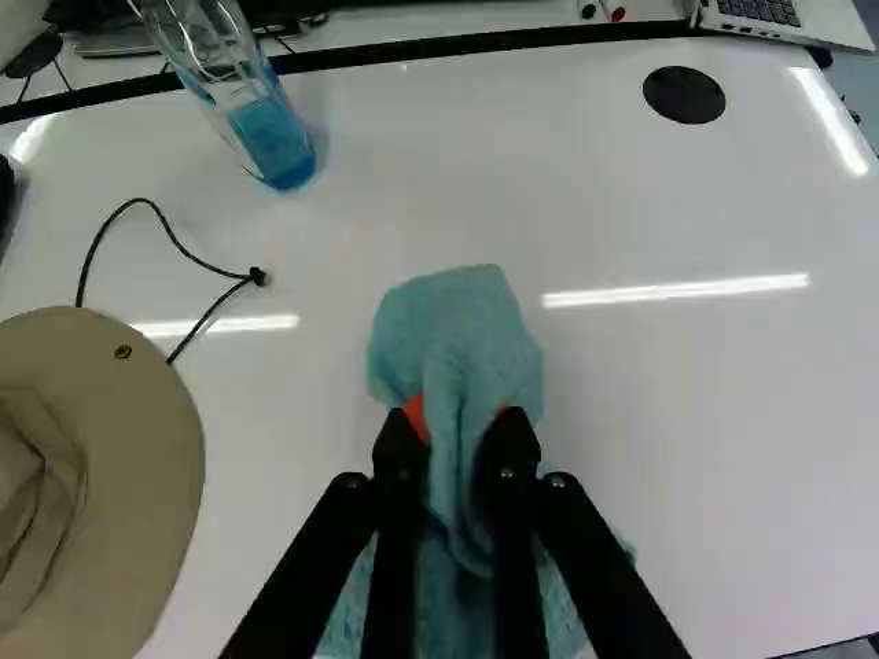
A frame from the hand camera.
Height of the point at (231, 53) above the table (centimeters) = 11.5
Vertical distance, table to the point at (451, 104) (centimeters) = 0.0
